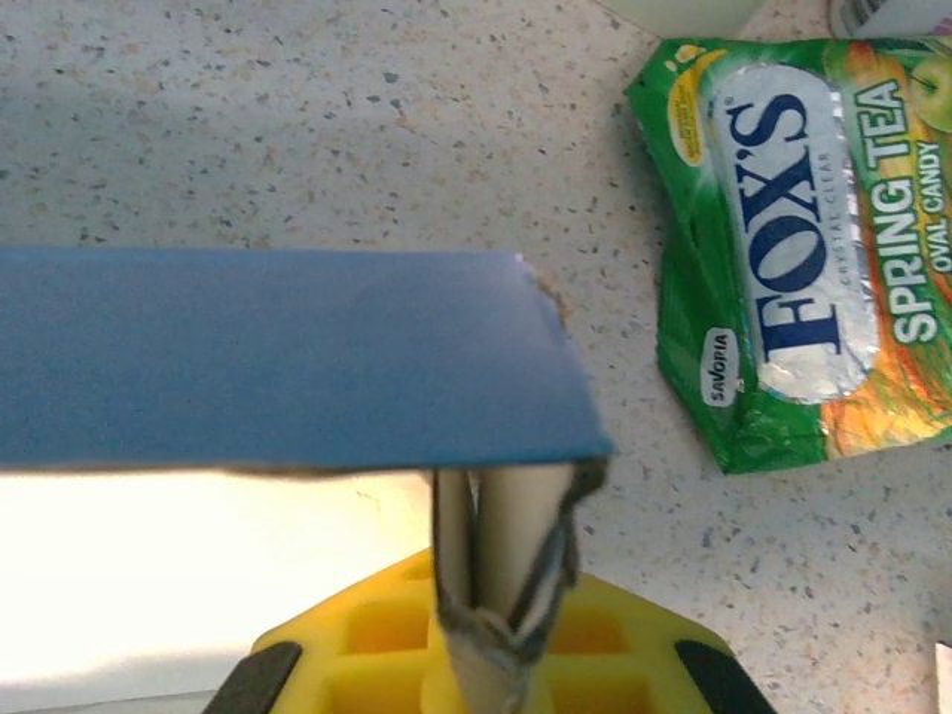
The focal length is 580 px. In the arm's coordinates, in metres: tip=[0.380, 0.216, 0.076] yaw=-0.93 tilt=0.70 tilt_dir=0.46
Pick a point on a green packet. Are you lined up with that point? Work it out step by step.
Green packet: at (801, 155)
Where the gripper would land if it went straight down: (450, 546)
Error right in the image ≈ 0.096 m
Error up in the image ≈ 0.105 m
Image right, in the arm's axes = (cos(yaw), sin(yaw)) = (cos(-0.93), sin(-0.93)) = (0.598, -0.802)
Image up, in the arm's axes = (-sin(yaw), cos(yaw)) = (0.802, 0.598)
Move = error right × image right + error up × image up = 0.096 × (0.598, -0.802) + 0.105 × (0.802, 0.598) = (0.142, -0.014) m
Target = tip + move = (0.380, 0.216) + (0.142, -0.014) = (0.522, 0.202) m
Length of the move = √(0.142² + (-0.014)²) = 0.143 m
Lined up (within 0.02 m)? 0.143 ≥ 0.02, so no
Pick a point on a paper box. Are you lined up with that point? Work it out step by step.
Paper box: at (134, 610)
Where the gripper would land if it went straight down: (450, 546)
Error right in the image ≈ -0.079 m
Error up in the image ≈ -0.015 m
Image right, in the arm's axes = (cos(yaw), sin(yaw)) = (cos(-0.93), sin(-0.93)) = (0.598, -0.802)
Image up, in the arm's axes = (-sin(yaw), cos(yaw)) = (0.802, 0.598)
Move = error right × image right + error up × image up = -0.079 × (0.598, -0.802) + (-0.015) × (0.802, 0.598) = (-0.059, 0.054) m
Target = tip + move = (0.380, 0.216) + (-0.059, 0.054) = (0.321, 0.270) m
Length of the move = √((-0.059)² + 0.054²) = 0.080 m
Lined up (within 0.02 m)? 0.080 ≥ 0.02, so no
